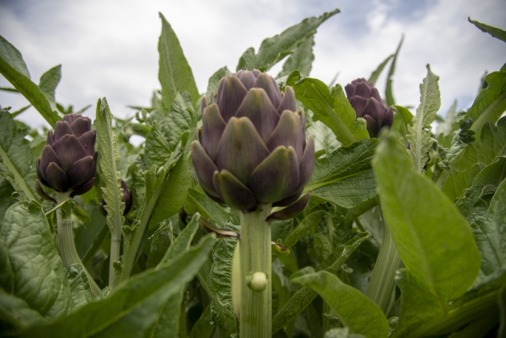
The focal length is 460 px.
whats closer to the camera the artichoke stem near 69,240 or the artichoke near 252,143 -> The artichoke
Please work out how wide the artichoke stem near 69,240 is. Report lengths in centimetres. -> Approximately 1.8 centimetres
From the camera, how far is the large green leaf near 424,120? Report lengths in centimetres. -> Approximately 53.7 centimetres
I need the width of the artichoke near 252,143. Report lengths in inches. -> Approximately 3.8 inches
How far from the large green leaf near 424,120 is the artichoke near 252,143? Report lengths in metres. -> Approximately 0.269 metres
